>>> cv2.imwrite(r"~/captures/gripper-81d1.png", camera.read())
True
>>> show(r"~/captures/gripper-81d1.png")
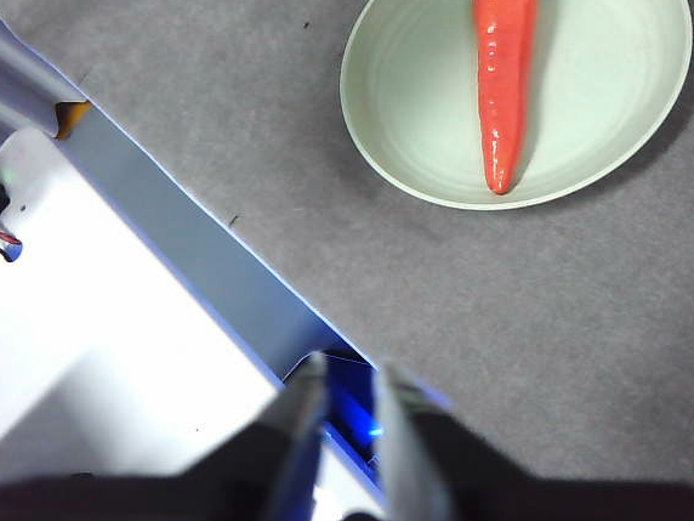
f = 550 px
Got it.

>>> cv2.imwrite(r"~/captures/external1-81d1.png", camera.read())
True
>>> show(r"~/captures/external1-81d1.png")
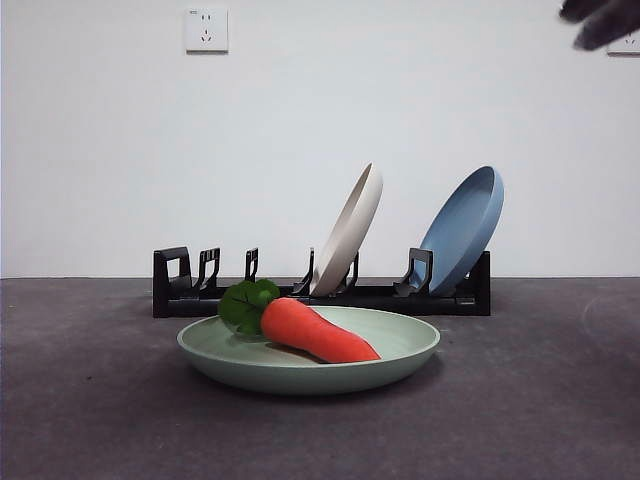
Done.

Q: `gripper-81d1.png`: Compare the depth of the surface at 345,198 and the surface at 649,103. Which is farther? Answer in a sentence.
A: Of the surface at 345,198 and the surface at 649,103, the more remote from the camera is the surface at 345,198.
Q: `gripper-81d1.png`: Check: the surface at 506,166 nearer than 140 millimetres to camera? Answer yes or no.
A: No.
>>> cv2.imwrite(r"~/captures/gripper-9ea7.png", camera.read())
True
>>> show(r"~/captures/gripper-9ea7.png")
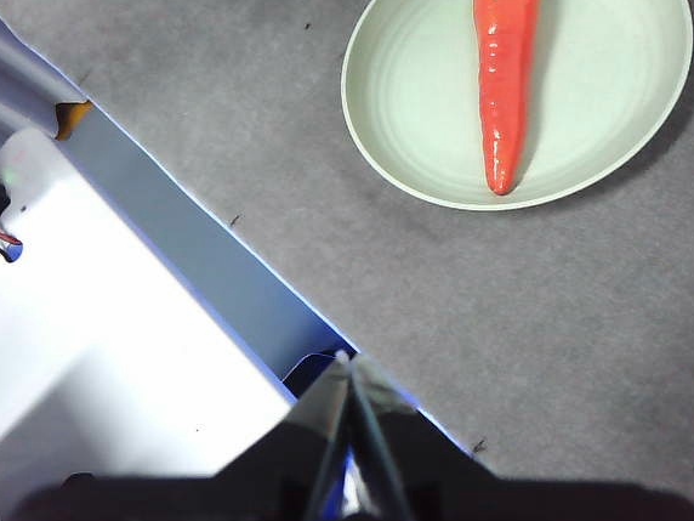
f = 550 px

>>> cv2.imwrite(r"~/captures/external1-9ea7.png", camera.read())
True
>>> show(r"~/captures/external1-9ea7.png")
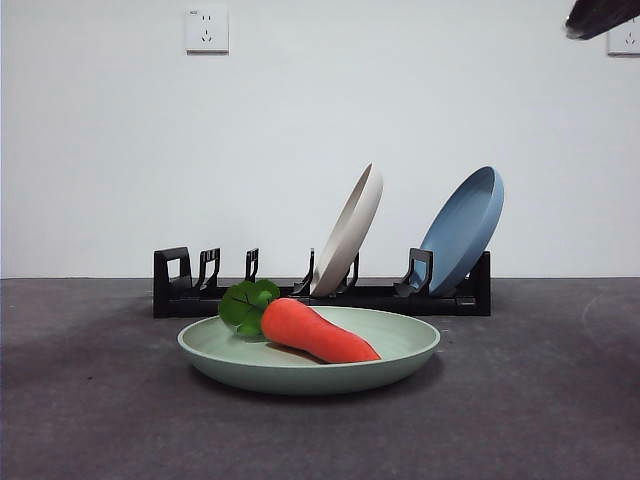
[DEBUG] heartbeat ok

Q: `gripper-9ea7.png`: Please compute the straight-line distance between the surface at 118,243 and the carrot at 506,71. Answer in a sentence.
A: Between the surface at 118,243 and the carrot at 506,71, the distance is 299 millimetres.
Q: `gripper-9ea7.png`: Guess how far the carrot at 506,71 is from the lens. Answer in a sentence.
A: Relative to the camera, the carrot at 506,71 sits at a depth of 312 millimetres.
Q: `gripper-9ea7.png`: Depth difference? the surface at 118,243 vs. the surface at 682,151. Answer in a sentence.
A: The surface at 118,243 is farther from the camera than the surface at 682,151 by 120 millimetres.
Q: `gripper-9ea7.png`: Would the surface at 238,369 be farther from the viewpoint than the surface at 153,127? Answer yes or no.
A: No.
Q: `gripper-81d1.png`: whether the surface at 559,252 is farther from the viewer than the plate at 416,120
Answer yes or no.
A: No.
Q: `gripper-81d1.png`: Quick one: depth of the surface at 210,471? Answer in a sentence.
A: The camera is separated from the surface at 210,471 by 78 millimetres.
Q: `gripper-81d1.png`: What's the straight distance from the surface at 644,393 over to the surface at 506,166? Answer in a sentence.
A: The surface at 644,393 and the surface at 506,166 sit about 137 millimetres from each other.
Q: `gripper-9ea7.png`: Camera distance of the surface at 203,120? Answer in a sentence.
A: The distance from the camera to the surface at 203,120 comes out to 418 millimetres.
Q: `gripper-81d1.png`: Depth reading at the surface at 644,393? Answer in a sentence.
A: The depth of the surface at 644,393 is 270 millimetres.
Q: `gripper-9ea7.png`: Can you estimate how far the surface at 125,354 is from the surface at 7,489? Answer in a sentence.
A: Measured point to point, the surface at 7,489 and the surface at 125,354 are 131 millimetres apart.
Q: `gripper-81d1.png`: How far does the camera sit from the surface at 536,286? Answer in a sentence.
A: Seen from the camera, the surface at 536,286 lies at a depth of 302 millimetres.
